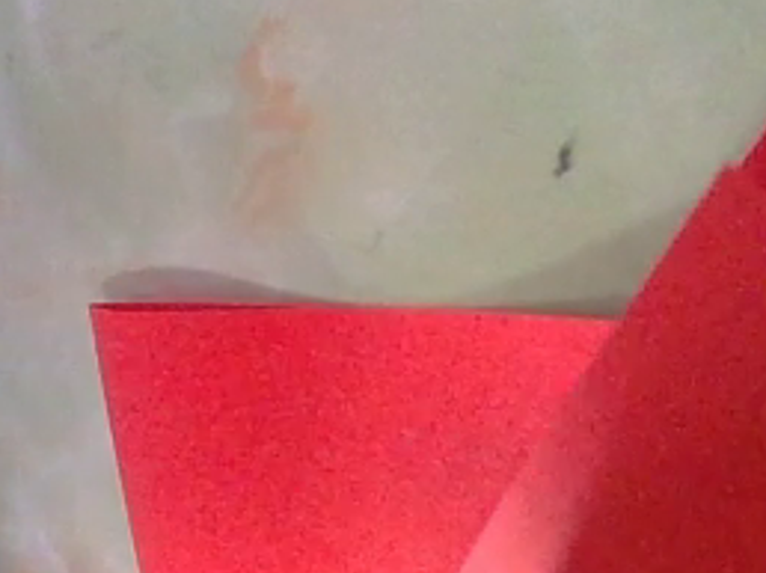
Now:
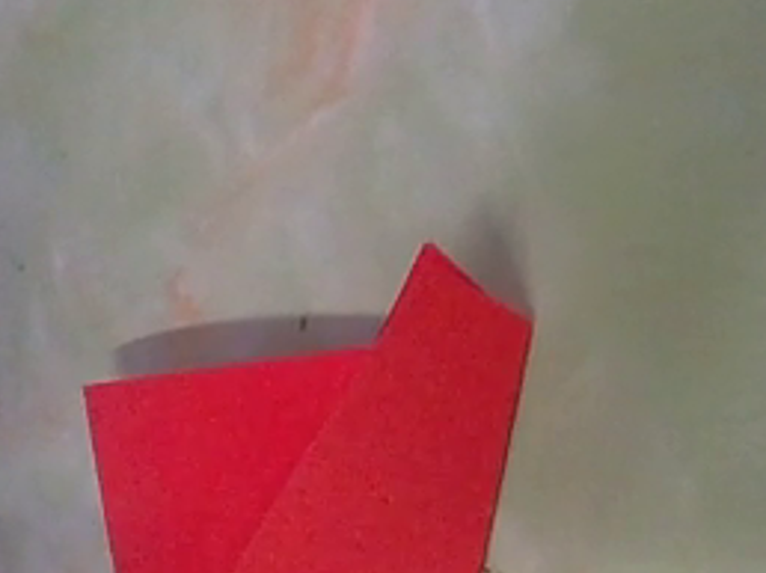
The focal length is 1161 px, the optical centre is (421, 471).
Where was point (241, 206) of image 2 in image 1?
out of view
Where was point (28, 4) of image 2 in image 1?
out of view
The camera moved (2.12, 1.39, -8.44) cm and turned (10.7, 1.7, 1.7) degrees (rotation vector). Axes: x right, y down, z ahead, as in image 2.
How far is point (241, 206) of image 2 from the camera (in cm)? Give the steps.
In image 1: out of view, so can't triangulate
Depth ≈ 15.8 cm
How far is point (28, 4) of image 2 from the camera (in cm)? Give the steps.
In image 1: out of view, so can't triangulate
Depth ≈ 18.7 cm
